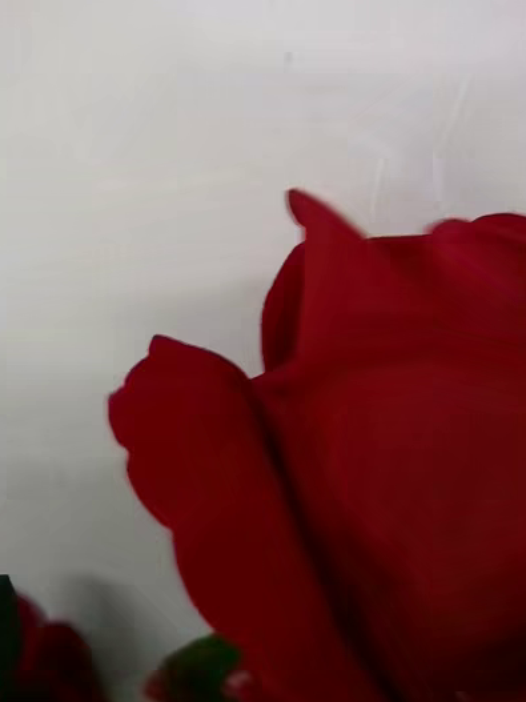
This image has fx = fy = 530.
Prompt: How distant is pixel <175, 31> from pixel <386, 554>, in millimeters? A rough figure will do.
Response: 110

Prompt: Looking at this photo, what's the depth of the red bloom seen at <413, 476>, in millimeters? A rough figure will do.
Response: 93

